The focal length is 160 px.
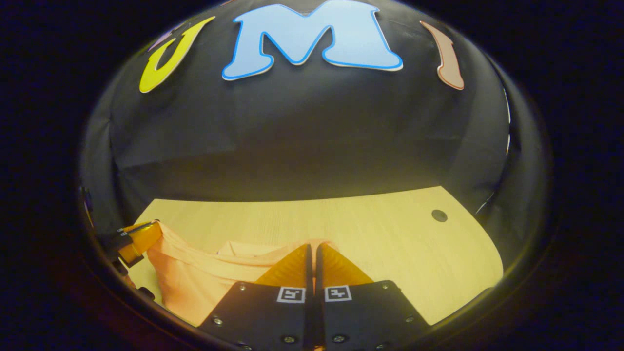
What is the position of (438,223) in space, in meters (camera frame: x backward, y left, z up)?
(-0.290, -0.327, -0.127)

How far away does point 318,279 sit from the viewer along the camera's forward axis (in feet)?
0.262

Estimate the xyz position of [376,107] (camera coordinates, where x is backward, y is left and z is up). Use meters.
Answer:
(-0.258, -0.128, 0.163)

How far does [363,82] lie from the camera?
22.5 centimetres

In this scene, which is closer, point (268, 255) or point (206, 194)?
point (268, 255)

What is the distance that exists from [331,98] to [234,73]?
0.665 feet

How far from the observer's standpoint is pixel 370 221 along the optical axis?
1.079 feet

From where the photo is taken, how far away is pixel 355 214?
1.157 feet

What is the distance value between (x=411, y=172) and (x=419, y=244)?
0.224 metres

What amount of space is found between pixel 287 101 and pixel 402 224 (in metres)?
0.389

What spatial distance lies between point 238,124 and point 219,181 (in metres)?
0.178

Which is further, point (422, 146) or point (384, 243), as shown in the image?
point (422, 146)

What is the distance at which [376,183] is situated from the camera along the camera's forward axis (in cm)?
38.7

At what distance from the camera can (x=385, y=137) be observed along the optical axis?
30.2 centimetres

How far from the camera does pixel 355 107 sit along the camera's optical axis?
261 millimetres

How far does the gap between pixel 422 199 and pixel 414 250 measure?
0.209 metres

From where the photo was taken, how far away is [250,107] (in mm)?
249

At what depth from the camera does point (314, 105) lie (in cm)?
25.6

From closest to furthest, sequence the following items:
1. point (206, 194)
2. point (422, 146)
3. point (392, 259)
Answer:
1. point (392, 259)
2. point (422, 146)
3. point (206, 194)

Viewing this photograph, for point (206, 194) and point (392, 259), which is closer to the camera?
point (392, 259)

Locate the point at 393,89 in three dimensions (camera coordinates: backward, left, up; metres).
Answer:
(-0.230, -0.163, 0.205)

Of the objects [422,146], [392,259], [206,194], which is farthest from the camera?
[206,194]

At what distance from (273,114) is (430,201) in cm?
49.1
